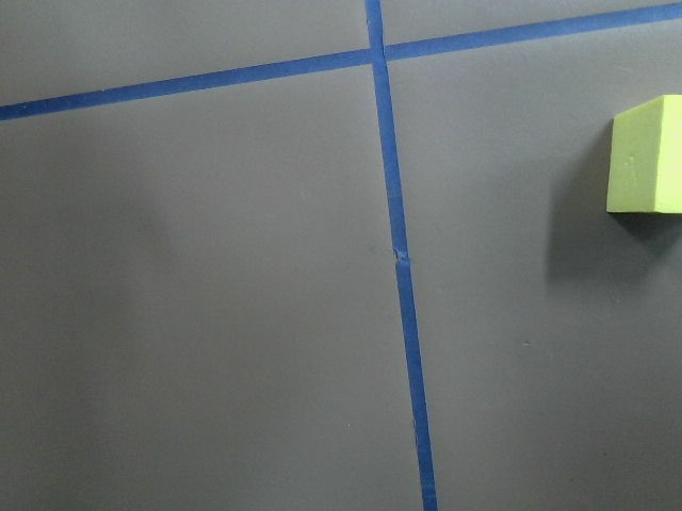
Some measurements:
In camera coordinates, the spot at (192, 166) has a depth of 33.9 cm.
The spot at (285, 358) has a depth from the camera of 34.8 cm.
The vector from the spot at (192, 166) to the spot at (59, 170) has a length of 9.6 cm.
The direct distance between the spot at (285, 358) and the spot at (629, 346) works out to 23.3 cm.
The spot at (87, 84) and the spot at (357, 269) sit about 22.4 cm from each other.
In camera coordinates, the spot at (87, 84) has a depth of 33.8 cm.
